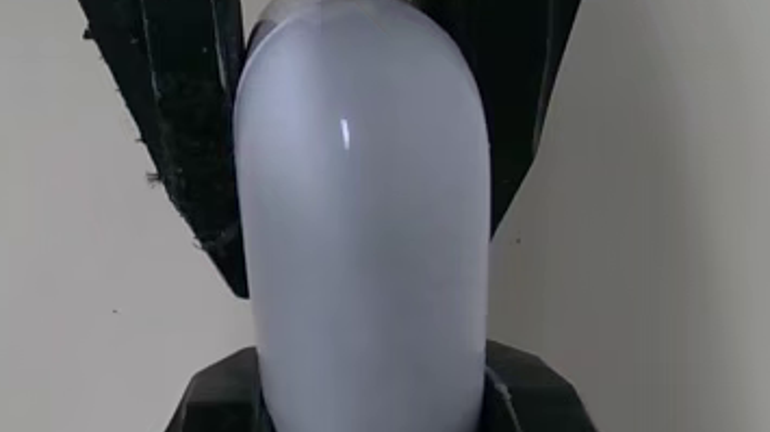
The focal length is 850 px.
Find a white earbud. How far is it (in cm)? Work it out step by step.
Position in the image: (361, 140)
Opposite edges: (248, 268), (486, 256)
Apparent size = √((486 − 248)² + (268 − 256)²) = 238 px
Real size ≈ 2.0 cm
Depth = focal length × real size ÷ apparent size = 850 × 2.0 ÷ 238 = 7.1 cm
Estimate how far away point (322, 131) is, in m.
0.066
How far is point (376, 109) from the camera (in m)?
0.066
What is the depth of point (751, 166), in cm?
17.2
